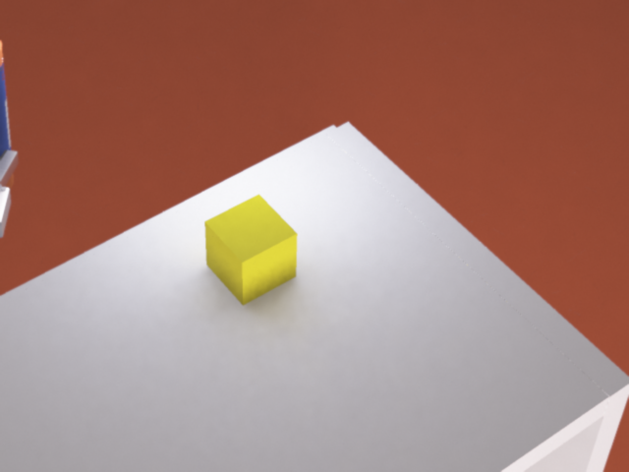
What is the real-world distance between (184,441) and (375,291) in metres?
0.141

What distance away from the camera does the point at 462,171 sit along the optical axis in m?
2.672

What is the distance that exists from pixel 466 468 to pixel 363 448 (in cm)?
5.3

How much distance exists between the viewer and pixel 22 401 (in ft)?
2.360

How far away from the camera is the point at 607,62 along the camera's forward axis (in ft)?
9.503

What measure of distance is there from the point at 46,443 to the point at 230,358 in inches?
4.16

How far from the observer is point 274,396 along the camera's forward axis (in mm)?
726

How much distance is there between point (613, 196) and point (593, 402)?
1.964m

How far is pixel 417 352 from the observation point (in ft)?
2.454

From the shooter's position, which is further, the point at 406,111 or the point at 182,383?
the point at 406,111

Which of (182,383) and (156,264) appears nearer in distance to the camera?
(182,383)

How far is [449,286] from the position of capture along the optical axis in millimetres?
779

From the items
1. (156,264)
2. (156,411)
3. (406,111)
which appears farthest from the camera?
(406,111)

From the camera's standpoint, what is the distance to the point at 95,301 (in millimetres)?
765

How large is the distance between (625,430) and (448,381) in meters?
1.630

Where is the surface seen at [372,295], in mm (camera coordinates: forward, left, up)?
(774, -32, -33)

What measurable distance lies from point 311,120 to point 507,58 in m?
0.453

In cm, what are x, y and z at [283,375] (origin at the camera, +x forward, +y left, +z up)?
(73.6, 1.6, -7.3)

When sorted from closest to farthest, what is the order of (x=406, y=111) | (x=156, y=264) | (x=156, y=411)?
(x=156, y=411), (x=156, y=264), (x=406, y=111)

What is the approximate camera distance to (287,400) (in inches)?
28.54

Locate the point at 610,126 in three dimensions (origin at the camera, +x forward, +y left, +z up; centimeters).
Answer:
(276.9, -58.7, 21.7)

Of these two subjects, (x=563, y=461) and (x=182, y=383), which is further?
(x=563, y=461)

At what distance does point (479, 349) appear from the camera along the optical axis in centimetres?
75.1
